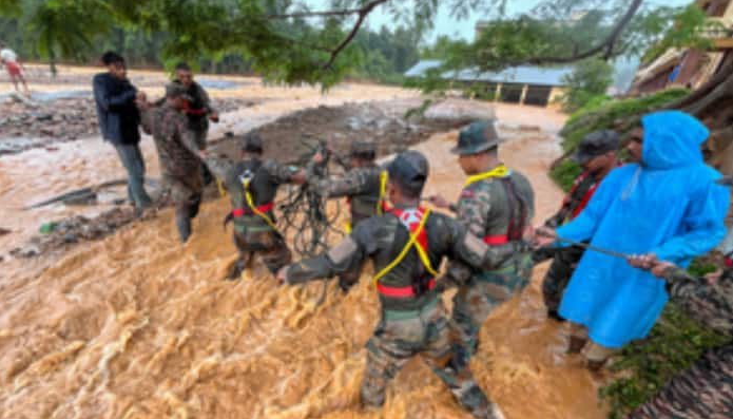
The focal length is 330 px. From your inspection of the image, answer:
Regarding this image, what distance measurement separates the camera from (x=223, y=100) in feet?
59.7

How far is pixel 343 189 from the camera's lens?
2949 mm

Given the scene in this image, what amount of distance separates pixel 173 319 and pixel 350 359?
6.30 feet

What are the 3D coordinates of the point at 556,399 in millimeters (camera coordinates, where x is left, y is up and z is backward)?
(-1544, -1543, -2716)

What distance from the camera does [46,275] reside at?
3944 millimetres

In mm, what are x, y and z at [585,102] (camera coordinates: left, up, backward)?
(-13679, 6636, -20791)

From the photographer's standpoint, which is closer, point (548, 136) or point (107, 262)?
point (107, 262)

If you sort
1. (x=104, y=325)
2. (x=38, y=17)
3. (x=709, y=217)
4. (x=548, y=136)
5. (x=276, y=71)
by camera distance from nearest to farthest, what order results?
1. (x=709, y=217)
2. (x=104, y=325)
3. (x=38, y=17)
4. (x=276, y=71)
5. (x=548, y=136)

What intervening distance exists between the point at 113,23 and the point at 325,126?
7977mm

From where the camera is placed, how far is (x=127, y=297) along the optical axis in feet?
12.1

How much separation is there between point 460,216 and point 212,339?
2.65 m

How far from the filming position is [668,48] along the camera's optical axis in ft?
13.9

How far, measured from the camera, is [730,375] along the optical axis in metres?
1.59

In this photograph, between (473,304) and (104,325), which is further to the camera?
(104,325)

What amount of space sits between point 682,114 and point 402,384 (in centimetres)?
275

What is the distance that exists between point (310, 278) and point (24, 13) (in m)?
5.45

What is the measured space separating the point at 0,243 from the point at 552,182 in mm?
10014

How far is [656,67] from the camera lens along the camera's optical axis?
21216 mm

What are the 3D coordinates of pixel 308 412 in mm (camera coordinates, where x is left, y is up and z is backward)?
(437, -1530, -2529)

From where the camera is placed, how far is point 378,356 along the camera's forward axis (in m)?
2.26

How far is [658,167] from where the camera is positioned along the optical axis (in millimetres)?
2213

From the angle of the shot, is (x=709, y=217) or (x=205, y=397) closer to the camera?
(x=709, y=217)

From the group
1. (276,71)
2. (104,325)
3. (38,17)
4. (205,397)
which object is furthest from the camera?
(276,71)
